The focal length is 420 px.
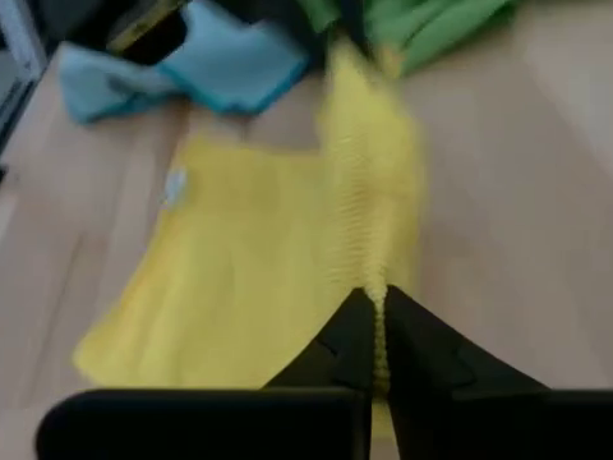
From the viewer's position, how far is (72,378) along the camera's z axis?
217mm

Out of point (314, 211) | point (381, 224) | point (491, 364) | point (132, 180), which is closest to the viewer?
point (491, 364)

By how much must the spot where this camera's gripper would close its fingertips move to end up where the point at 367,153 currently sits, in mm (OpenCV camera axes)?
(0, -42, 14)

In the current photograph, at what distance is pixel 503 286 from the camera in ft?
0.583

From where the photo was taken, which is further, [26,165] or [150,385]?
[26,165]

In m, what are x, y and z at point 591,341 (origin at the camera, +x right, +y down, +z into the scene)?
(0.112, 0.044, 0.154)

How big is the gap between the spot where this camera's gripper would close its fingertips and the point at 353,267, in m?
0.011

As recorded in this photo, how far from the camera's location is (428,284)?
189mm

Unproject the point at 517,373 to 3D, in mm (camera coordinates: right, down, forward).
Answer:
(32, 22, 60)

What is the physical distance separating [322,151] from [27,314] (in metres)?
0.202

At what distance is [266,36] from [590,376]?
11.67 inches

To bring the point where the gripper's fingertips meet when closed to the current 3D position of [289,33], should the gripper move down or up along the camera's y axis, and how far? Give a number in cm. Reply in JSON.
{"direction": "up", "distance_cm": 9.3}

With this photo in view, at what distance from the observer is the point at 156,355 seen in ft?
0.680

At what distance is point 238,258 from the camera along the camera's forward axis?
228 mm

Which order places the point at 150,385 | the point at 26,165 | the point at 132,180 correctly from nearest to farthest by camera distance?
the point at 150,385, the point at 132,180, the point at 26,165

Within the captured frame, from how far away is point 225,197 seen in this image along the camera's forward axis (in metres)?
0.257

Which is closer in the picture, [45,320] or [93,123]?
[45,320]

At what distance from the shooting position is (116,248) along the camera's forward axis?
265 millimetres

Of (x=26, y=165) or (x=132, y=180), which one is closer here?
(x=132, y=180)

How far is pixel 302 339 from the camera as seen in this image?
0.615ft

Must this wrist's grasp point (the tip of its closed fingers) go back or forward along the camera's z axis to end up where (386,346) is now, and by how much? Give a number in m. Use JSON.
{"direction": "back", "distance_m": 0.020}

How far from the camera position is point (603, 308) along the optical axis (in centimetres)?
16.0

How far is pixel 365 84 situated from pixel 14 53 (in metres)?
0.474

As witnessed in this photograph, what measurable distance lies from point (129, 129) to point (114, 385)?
0.700 feet

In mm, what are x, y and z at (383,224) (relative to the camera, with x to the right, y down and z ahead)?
(21, -2, 113)

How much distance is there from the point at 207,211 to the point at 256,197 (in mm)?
31

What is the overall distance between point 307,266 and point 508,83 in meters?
0.170
